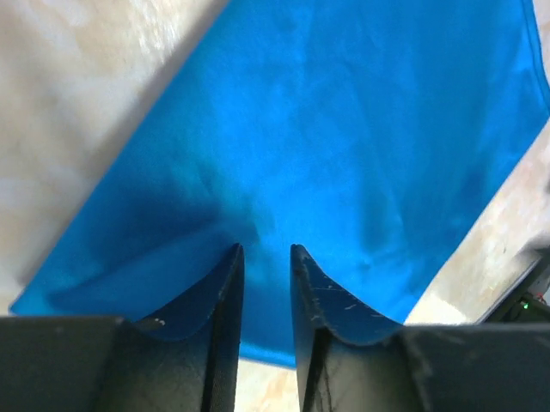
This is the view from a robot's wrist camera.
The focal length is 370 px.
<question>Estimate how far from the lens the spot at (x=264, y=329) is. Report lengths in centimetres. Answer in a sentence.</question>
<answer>From where the picture was taken, the spot at (x=264, y=329) is about 18.4 cm away.</answer>
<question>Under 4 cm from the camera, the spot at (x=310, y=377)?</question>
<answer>No.</answer>
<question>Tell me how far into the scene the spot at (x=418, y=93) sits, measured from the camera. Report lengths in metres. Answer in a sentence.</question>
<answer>The range from the camera to the spot at (x=418, y=93) is 0.191 m.</answer>
